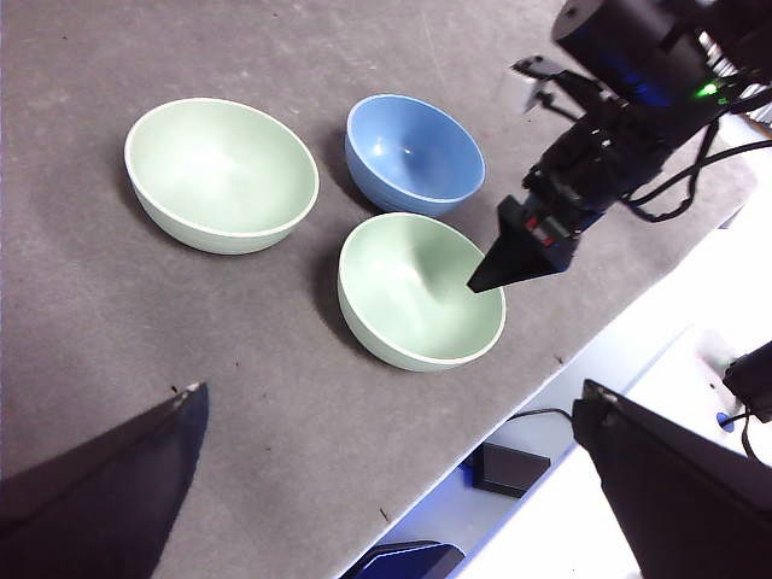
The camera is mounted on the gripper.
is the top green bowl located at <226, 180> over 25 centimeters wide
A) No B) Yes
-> A
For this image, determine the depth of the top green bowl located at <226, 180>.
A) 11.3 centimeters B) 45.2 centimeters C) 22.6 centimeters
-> B
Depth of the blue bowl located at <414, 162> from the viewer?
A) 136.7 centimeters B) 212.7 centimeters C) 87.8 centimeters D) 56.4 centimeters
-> D
